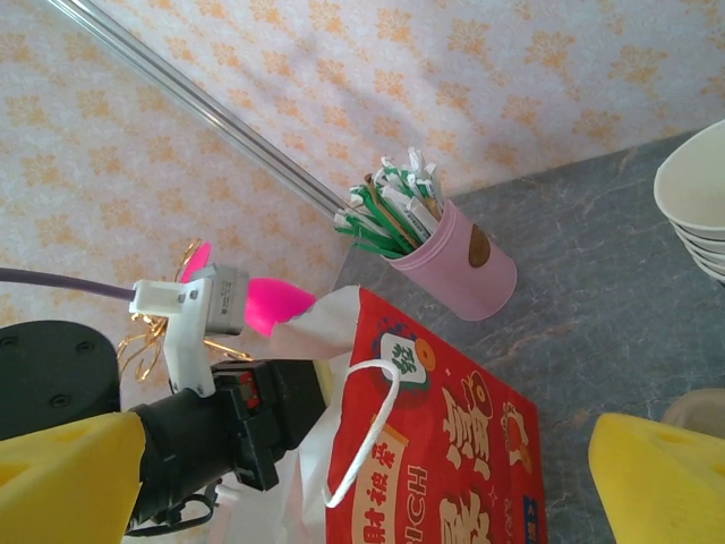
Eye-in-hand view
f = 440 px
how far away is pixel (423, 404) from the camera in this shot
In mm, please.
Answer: ~314 millimetres.
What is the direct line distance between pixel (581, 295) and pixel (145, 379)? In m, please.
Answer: ~0.693 metres.
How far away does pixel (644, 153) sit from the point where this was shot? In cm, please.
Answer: ~53.1 centimetres.
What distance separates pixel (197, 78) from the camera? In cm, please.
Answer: ~79.4 centimetres.
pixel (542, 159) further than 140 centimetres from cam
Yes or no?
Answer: No.
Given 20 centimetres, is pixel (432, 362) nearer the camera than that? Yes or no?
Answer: No.
